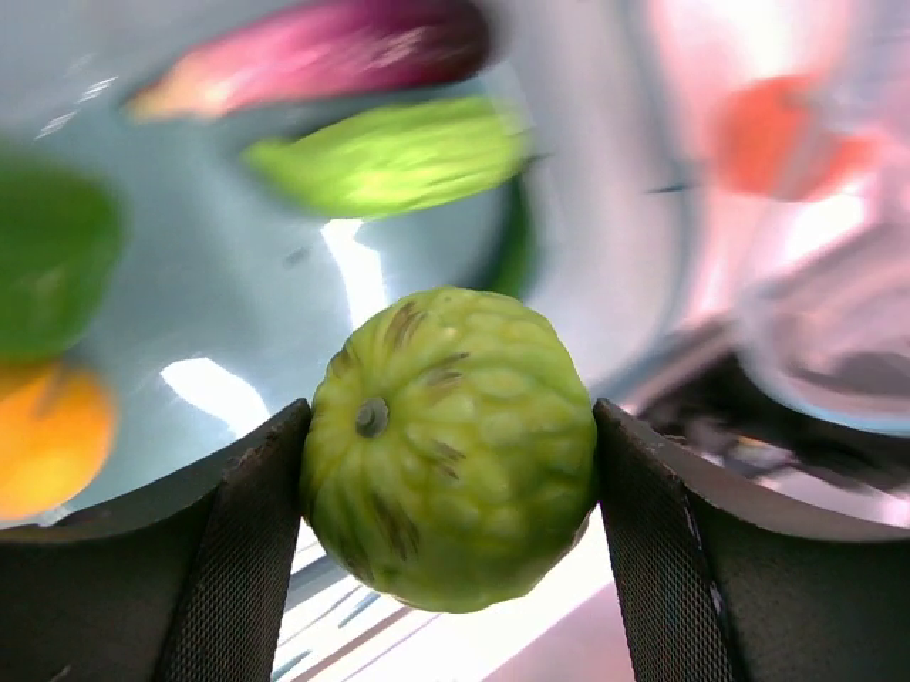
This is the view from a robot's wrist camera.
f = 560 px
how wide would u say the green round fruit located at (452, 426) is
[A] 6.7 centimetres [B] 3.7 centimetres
A

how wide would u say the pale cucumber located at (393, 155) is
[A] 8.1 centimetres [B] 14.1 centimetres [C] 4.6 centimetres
C

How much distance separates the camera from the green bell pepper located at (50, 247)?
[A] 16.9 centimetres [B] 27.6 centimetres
A

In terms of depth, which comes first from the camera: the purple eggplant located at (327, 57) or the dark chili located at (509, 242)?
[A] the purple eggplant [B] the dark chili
A

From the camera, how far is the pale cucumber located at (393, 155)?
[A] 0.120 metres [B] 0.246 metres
B

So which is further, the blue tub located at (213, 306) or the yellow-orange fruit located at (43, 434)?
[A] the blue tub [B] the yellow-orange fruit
A

